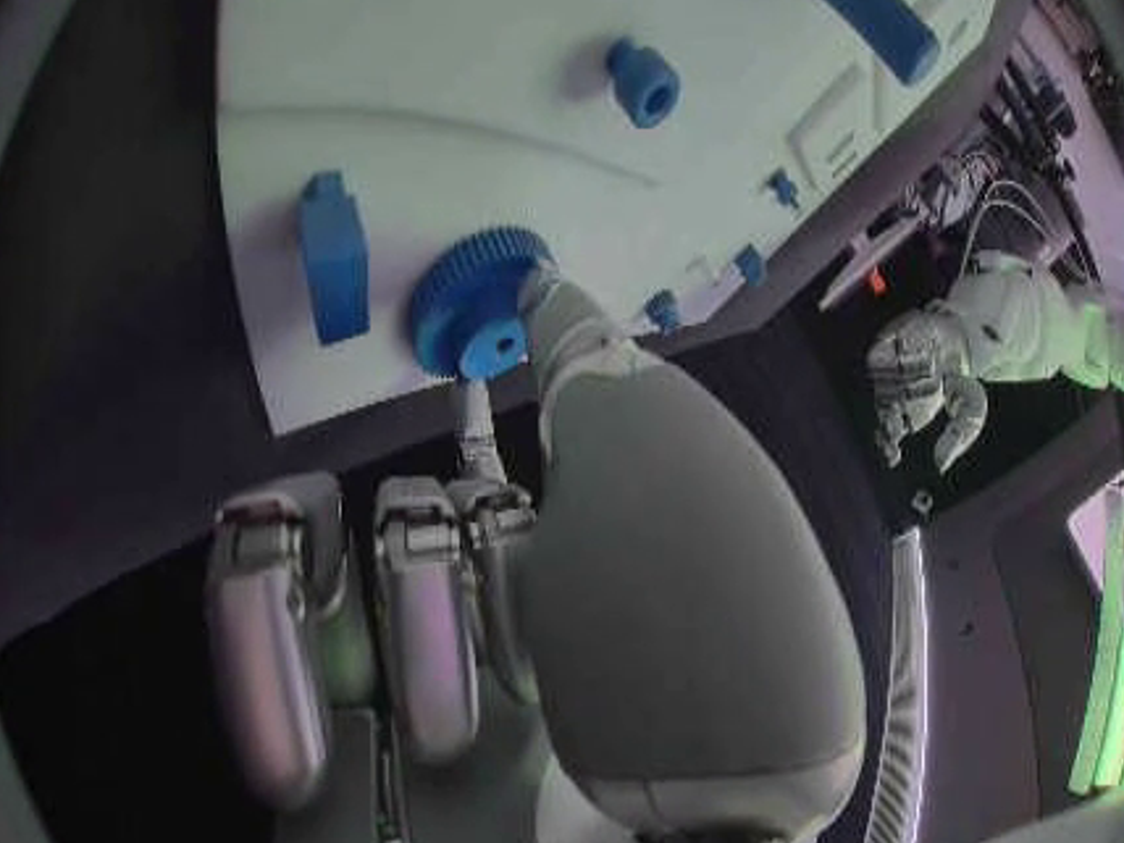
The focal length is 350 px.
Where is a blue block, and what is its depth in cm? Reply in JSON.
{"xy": [334, 253], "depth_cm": 5.5}
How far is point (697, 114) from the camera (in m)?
0.096
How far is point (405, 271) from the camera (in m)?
0.099
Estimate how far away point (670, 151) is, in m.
0.105
